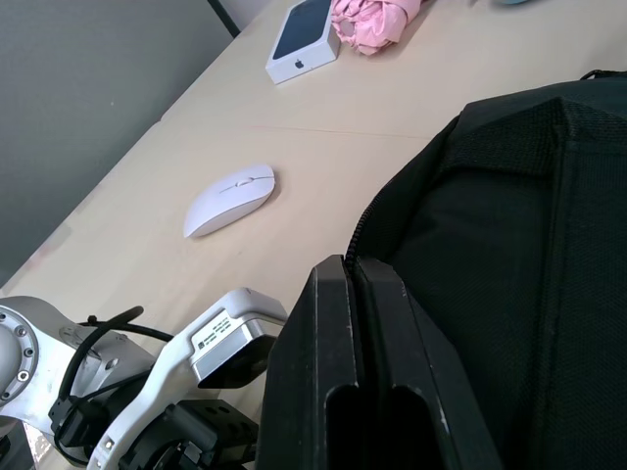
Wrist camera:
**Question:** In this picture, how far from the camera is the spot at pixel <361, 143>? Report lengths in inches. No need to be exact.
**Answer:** Approx. 14 in

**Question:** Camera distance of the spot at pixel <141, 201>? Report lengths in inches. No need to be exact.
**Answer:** Approx. 21 in

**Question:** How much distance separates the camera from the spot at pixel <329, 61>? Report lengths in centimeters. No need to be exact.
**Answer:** Approx. 48 cm

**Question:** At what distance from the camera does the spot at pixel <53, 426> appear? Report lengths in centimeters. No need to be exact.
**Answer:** Approx. 18 cm

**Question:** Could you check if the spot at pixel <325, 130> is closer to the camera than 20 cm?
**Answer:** No

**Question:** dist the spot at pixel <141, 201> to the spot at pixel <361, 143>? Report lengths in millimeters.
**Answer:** Approx. 336 mm

